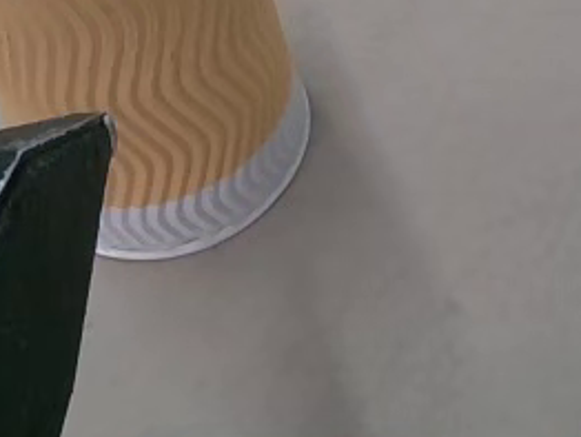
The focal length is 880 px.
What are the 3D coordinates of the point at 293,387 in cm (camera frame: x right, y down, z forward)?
(0.1, 3.6, 19.6)

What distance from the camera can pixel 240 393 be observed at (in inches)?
7.71

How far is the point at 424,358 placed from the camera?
0.646 ft

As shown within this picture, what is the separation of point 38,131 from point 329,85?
5.82 inches

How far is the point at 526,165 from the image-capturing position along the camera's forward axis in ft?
0.720

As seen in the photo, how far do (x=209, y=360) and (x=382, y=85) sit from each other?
87 mm

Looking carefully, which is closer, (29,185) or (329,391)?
(29,185)

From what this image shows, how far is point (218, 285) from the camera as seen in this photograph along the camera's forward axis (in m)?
0.210

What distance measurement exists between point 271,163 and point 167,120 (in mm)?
36

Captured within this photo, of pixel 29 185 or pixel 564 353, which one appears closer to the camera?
pixel 29 185

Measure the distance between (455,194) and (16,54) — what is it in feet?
0.355

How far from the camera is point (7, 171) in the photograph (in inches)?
2.93

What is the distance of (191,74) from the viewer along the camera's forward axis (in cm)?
17.5

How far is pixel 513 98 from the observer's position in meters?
0.230

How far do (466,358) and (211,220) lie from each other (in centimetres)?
6.5

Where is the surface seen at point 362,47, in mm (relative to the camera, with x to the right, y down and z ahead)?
(20, -48, 244)

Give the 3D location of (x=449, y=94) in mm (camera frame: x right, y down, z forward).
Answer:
(42, -33, 233)

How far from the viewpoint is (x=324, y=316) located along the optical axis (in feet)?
0.668

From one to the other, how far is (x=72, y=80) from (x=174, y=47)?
21 millimetres

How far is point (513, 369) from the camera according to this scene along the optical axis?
0.193 meters

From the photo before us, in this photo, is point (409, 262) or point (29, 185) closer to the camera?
point (29, 185)
